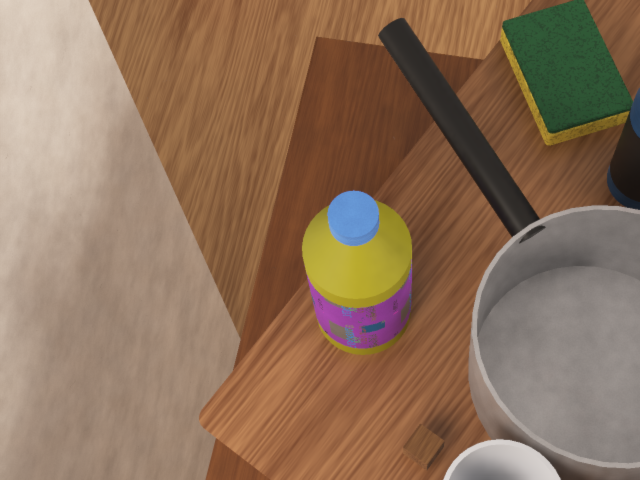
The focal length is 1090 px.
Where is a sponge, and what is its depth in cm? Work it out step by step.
Location: (565, 72)
Edge pixels: (540, 10), (593, 132)
Span in the image = √((593 − 540)² + (132 − 10)²) = 133 px
Real span ≈ 10.6 cm
Distance from the camera = focal length × real span / span in the image = 1090 × 10.6 / 133 = 86.9 cm
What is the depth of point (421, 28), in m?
2.00
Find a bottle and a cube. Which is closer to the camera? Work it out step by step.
Bottle: at (359, 273), depth ≈ 65.7 cm
Cube: at (423, 447), depth ≈ 72.3 cm
Comparison: 65.7 < 72.3
Answer: bottle
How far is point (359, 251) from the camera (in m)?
0.65
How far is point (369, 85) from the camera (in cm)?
86.1
